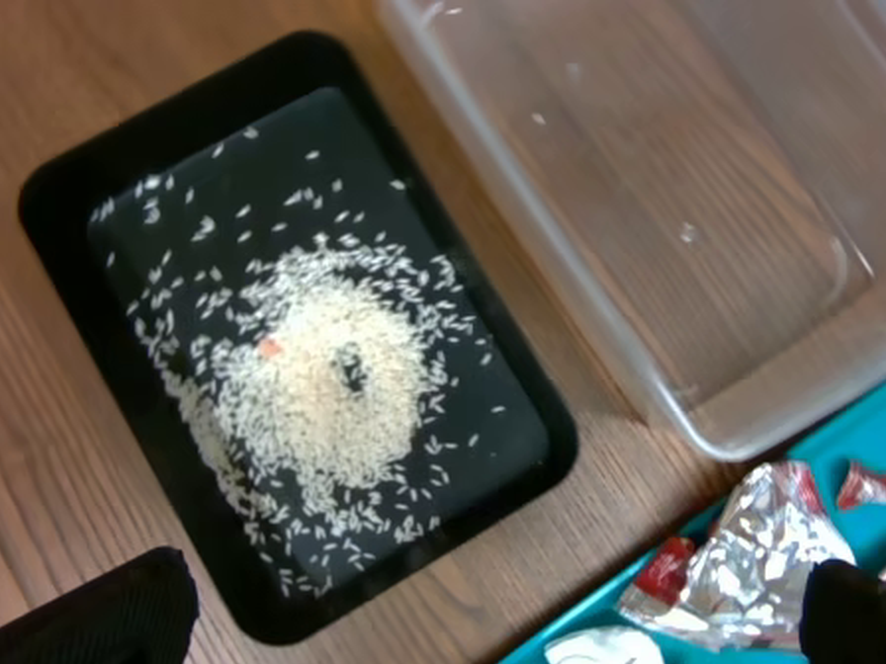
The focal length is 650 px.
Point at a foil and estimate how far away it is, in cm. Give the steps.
Pixel: (716, 593)
Edges: (694, 641), (818, 494)
Apparent size = √((818 - 694)² + (641 - 494)²) = 192 px
Physical size ≈ 9.9 cm
Depth = focal length · physical size / apparent size = 650 · 9.9 / 192 = 33.5 cm
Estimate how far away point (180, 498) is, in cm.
31.7
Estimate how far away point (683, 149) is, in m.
0.37
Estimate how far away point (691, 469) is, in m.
0.35
